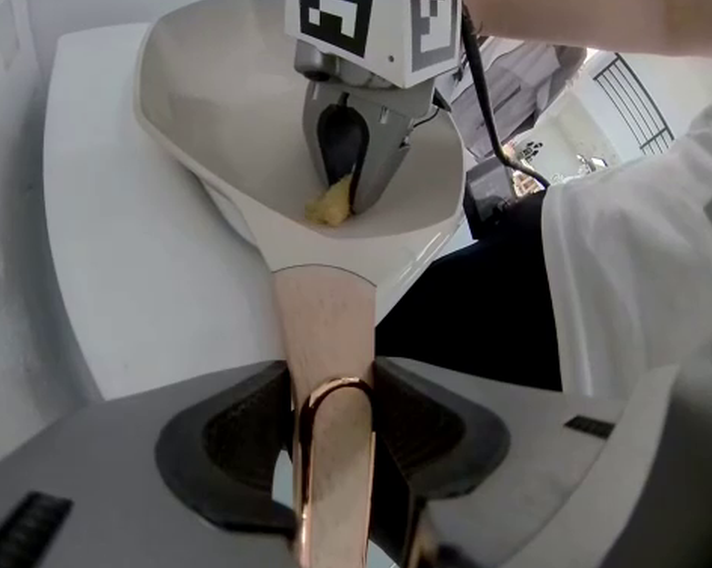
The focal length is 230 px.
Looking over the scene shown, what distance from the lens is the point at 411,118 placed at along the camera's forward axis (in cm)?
11.7

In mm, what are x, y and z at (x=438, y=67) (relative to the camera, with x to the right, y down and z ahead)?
(47, -109, 83)

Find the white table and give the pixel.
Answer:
[116,280]

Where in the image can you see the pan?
(224,98)

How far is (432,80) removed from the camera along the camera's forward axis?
0.311 feet

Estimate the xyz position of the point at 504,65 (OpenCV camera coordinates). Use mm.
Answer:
(609, -802, 555)

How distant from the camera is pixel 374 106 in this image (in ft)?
0.396

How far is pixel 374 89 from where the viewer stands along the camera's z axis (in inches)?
4.34

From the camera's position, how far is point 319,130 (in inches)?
6.27

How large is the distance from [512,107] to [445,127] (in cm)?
86.6

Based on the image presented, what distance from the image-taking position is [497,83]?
2.031 ft

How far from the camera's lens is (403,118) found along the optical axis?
0.389 ft

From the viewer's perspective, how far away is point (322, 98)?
136mm
